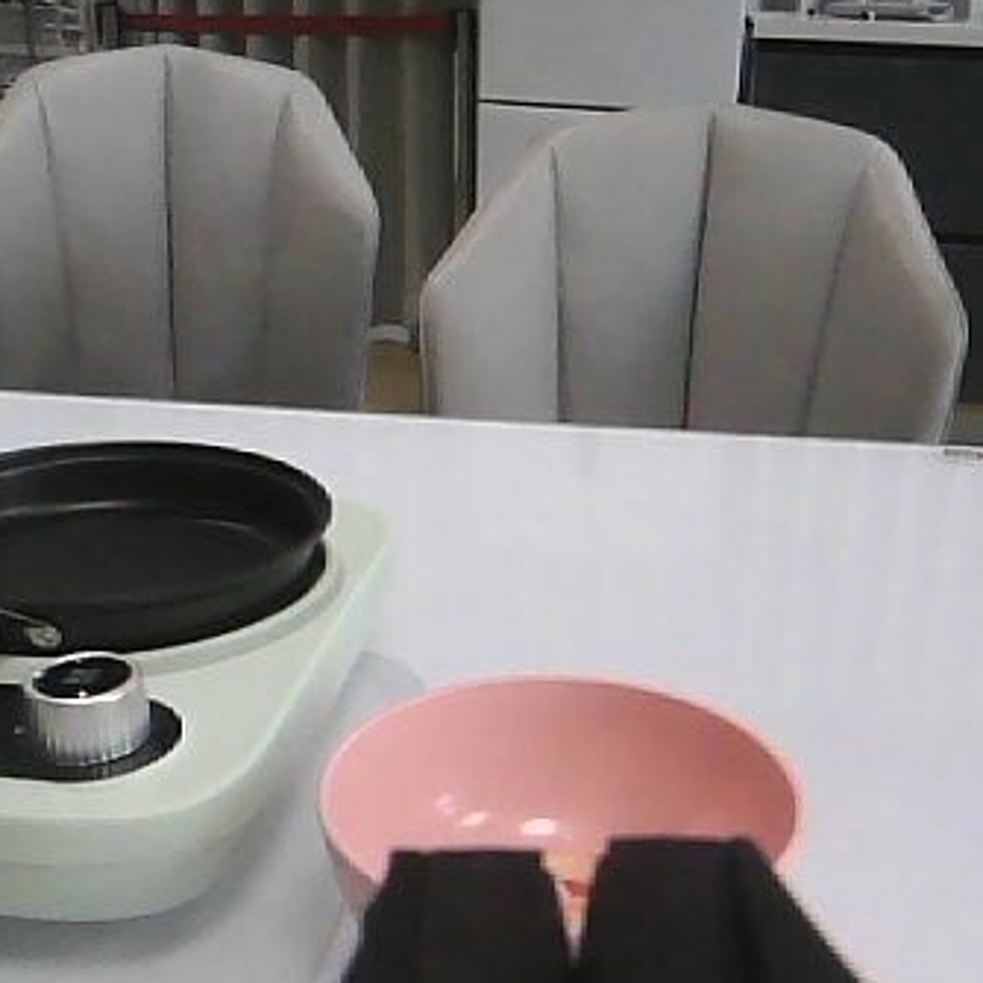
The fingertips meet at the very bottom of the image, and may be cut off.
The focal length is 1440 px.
The pink bowl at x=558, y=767 — how far ahead of the fingertips along the approach axis, in cm? Tell me briefly.

About 29.3cm, forward only.

